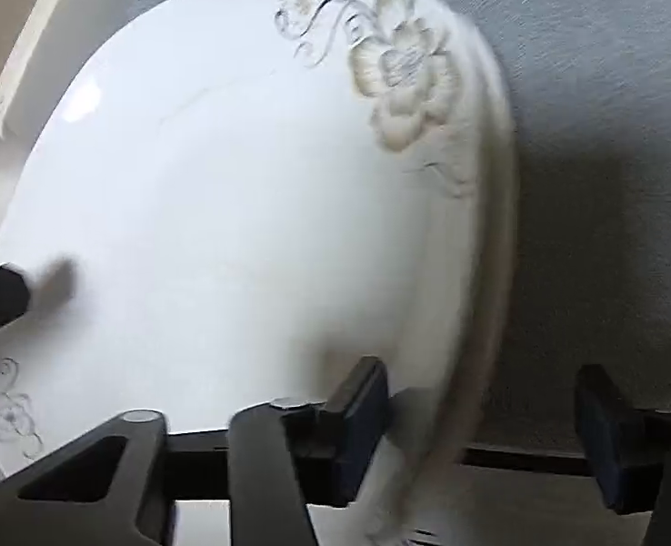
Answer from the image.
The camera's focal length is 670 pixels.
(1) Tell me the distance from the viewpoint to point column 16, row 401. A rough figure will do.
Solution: Approximately 24 centimeters.
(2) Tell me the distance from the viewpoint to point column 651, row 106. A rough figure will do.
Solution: Approximately 19 centimeters.
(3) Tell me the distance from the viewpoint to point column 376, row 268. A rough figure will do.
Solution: Approximately 20 centimeters.
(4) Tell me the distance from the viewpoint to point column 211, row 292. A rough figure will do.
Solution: Approximately 24 centimeters.
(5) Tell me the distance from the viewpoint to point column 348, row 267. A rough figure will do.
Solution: Approximately 21 centimeters.
